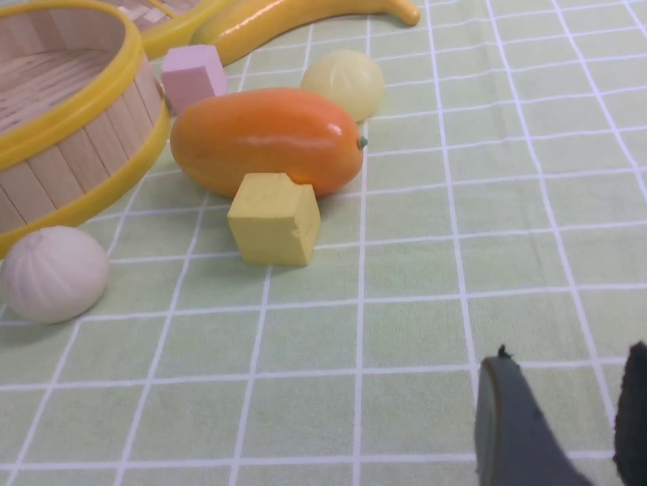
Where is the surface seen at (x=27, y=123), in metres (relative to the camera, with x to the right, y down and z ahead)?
(-0.160, -0.064, 0.334)

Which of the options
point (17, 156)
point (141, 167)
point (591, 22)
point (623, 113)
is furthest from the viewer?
point (591, 22)

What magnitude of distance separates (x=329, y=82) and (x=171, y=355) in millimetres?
192

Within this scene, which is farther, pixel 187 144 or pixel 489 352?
pixel 187 144

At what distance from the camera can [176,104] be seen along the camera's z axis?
428 mm

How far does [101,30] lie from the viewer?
45.8cm

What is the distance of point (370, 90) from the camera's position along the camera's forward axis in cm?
38.1

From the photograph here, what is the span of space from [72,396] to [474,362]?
0.179m

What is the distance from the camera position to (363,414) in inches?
9.59

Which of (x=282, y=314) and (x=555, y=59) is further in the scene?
(x=555, y=59)

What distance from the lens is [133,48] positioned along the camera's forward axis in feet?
1.263

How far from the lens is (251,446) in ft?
0.796

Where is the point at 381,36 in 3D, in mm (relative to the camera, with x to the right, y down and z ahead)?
(45, -159, 475)

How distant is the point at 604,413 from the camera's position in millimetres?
226

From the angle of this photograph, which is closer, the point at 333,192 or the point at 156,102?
the point at 333,192

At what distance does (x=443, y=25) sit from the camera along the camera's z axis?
470 mm

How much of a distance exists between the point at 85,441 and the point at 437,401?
14.8 centimetres

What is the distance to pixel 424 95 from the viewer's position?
0.405m

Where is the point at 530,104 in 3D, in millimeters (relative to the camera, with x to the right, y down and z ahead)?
(127, -85, 377)

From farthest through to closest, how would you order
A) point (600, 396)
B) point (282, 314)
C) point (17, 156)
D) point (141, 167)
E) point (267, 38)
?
point (267, 38) > point (141, 167) > point (17, 156) > point (282, 314) > point (600, 396)

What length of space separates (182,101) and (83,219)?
0.111 meters

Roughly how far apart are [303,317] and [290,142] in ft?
0.297

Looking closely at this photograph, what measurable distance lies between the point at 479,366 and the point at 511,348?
0.016 meters
